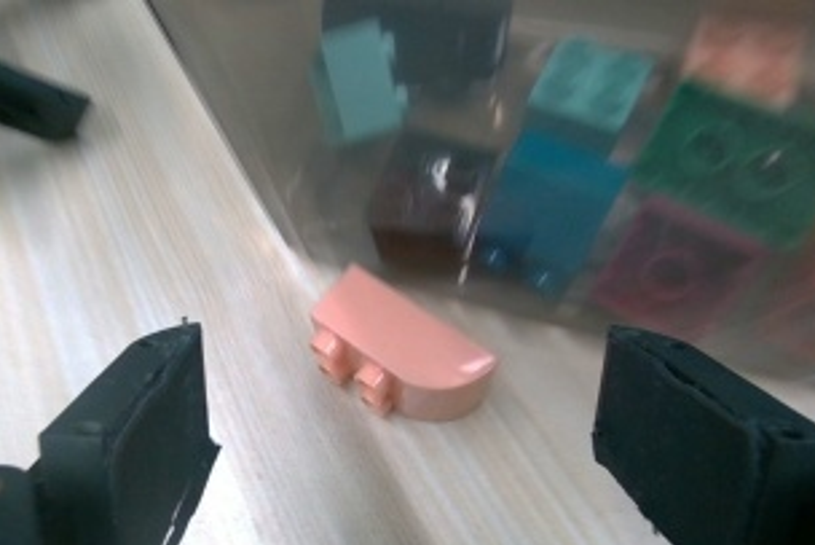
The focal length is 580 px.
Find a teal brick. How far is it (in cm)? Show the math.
Location: (585, 92)
Edge pixels: (539, 76), (633, 108)
Span in pixels = √((633 - 539)² + (108 - 76)²) = 99 px
Actual span ≈ 3.2 cm
Distance from the camera = focal length · actual span / span in pixels = 580 · 3.2 / 99 = 18.7 cm
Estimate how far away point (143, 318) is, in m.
0.197
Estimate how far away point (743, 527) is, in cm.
6.9
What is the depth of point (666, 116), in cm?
16.6
